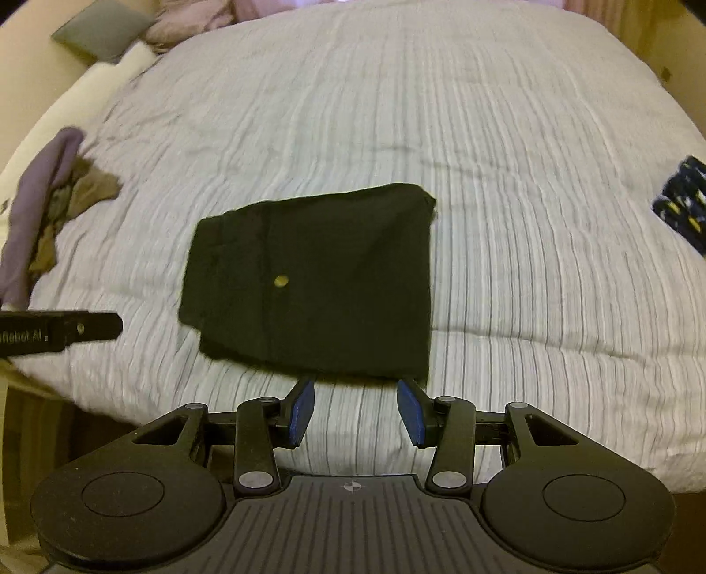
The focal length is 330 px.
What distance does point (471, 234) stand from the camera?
1.259 feet

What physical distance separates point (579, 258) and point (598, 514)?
0.403 m

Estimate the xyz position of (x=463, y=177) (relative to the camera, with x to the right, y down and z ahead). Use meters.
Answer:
(0.156, -0.180, 0.423)

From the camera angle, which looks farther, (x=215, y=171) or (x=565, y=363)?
(x=215, y=171)

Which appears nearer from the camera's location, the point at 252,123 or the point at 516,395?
the point at 516,395

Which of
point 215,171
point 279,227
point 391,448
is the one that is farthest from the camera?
point 215,171

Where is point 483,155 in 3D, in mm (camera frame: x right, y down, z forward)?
(198, -227, 434)

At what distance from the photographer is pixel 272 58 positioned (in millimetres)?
677

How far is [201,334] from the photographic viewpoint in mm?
371

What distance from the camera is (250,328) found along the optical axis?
0.356 m

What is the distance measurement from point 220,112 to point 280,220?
448 millimetres

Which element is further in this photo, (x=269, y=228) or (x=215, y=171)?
(x=215, y=171)

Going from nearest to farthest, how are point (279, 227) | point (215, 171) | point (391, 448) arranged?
1. point (391, 448)
2. point (279, 227)
3. point (215, 171)

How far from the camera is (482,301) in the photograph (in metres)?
0.347

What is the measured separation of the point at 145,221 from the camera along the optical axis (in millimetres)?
497

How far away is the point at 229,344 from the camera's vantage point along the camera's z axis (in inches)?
13.98

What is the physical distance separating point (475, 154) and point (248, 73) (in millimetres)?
631

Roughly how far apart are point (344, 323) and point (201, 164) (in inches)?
17.54

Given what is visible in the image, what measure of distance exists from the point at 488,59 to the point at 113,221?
88.5cm

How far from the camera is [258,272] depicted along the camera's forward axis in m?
0.380

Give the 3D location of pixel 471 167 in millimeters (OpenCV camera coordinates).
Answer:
(173, -200, 428)

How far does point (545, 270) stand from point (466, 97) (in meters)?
0.372

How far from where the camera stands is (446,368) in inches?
12.59
